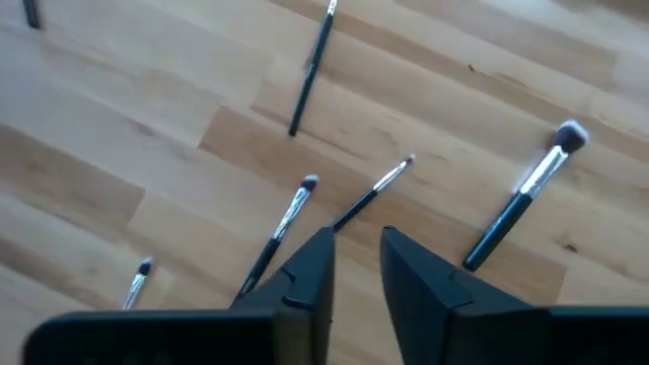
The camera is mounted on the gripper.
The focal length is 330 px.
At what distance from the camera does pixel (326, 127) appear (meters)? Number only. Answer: 0.253
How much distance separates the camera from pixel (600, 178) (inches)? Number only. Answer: 10.1
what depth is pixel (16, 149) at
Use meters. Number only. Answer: 0.240
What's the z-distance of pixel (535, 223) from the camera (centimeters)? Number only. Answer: 24.9
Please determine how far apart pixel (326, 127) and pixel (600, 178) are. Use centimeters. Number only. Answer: 22.1
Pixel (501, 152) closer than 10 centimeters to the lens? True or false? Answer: False.
